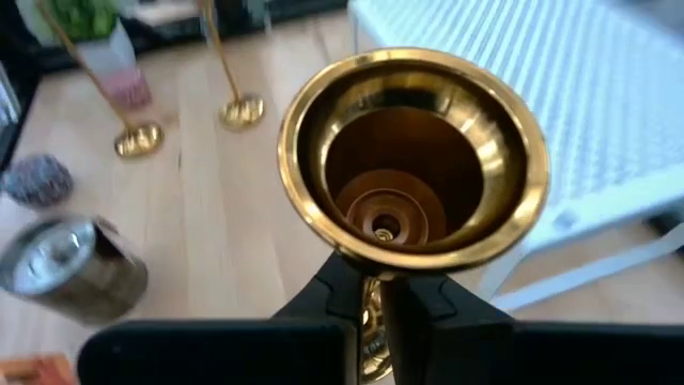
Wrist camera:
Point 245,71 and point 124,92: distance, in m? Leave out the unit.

0.18

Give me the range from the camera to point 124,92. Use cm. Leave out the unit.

50

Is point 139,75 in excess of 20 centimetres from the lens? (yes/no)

Yes.

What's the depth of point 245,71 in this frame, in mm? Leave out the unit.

562

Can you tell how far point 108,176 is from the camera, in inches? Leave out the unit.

18

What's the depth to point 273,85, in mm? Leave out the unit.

537

